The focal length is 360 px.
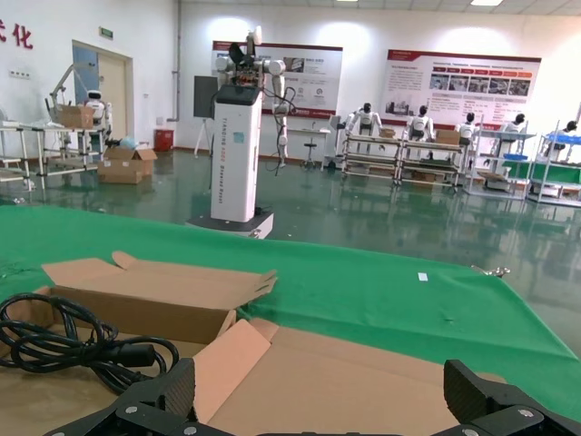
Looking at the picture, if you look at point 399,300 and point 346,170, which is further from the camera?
point 346,170

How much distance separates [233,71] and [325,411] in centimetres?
254.9

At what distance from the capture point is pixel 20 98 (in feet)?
15.07

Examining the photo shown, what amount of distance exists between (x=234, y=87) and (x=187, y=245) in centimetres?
198.1

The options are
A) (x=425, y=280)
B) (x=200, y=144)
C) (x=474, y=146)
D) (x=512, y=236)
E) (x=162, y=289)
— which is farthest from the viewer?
(x=200, y=144)

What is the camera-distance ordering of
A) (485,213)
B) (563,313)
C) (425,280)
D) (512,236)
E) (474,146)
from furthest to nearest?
1. (474,146)
2. (485,213)
3. (512,236)
4. (563,313)
5. (425,280)

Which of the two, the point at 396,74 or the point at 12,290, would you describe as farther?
the point at 396,74

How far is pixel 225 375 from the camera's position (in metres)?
0.35

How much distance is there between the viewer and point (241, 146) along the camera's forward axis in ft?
8.16

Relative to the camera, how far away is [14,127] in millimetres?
3907

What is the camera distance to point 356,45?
6152 millimetres

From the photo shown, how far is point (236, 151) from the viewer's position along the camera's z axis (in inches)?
98.14

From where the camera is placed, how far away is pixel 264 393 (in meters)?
0.35

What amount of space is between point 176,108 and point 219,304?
7312 mm

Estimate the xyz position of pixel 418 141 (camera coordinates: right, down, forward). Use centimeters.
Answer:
(205.4, -129.0, 580.2)

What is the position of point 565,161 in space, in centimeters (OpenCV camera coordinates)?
(391.4, -84.5, 504.6)

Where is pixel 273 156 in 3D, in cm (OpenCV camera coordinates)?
(-34.0, -115.0, 647.0)

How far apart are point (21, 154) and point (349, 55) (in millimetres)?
5190

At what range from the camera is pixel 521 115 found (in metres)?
5.63

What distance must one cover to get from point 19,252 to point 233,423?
0.60 m

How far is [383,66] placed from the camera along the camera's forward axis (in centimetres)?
617.6

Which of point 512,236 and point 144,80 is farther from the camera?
point 144,80

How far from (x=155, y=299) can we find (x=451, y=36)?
22.594 feet
